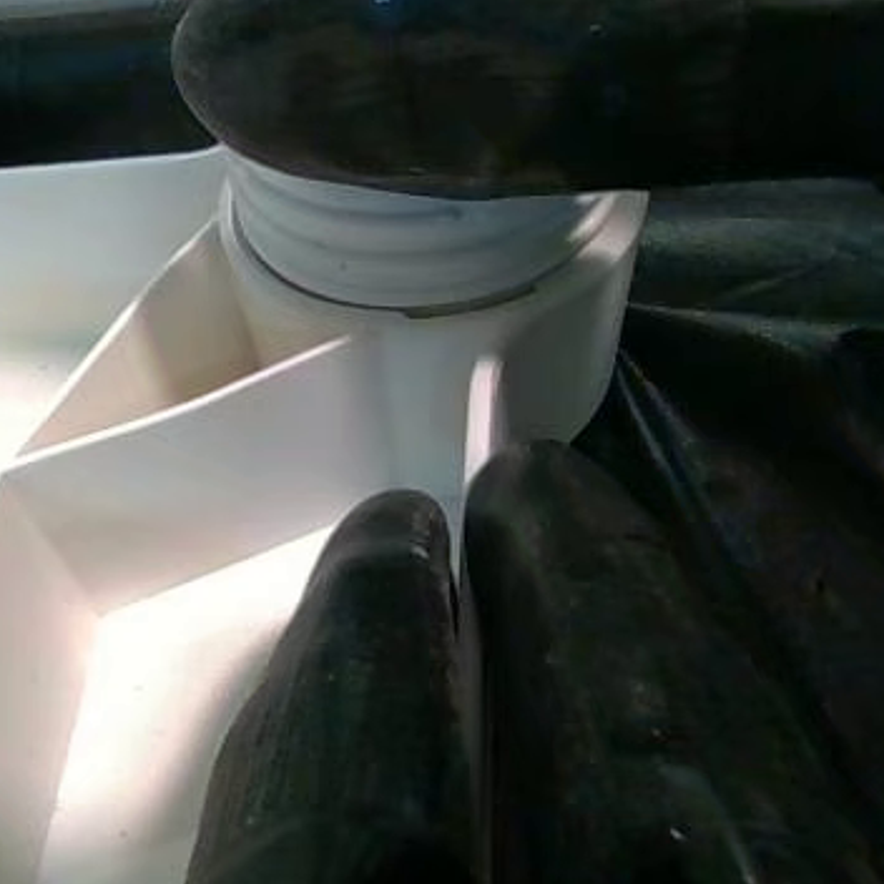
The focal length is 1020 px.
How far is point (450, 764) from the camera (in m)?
0.060
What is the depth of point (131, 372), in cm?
13.7
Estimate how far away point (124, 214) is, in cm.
13.9
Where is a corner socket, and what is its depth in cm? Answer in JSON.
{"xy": [423, 300], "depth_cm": 12.2}
